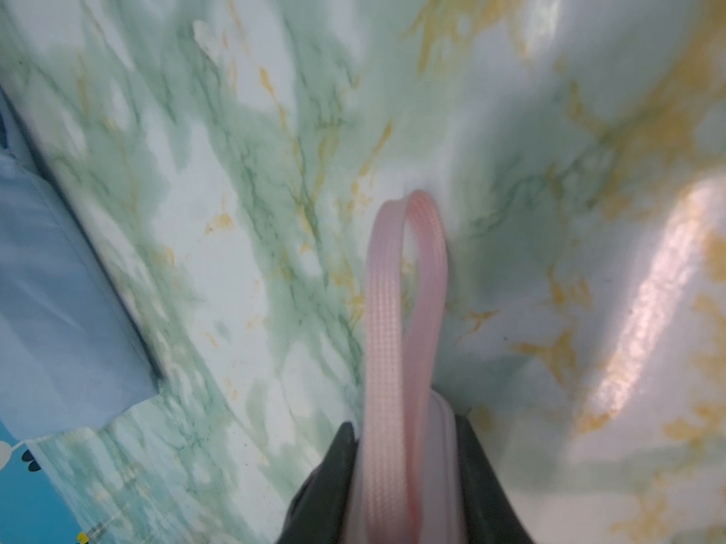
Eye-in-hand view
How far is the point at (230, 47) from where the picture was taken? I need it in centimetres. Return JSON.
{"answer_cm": 9.4}

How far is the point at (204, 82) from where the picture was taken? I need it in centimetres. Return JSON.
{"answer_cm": 10.4}

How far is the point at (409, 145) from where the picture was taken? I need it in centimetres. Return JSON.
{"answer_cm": 7.8}

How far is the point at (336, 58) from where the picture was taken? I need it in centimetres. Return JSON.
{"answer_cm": 7.9}

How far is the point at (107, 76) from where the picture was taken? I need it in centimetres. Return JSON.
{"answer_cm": 12.6}

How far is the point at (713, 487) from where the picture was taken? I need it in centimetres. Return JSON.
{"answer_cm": 7.0}

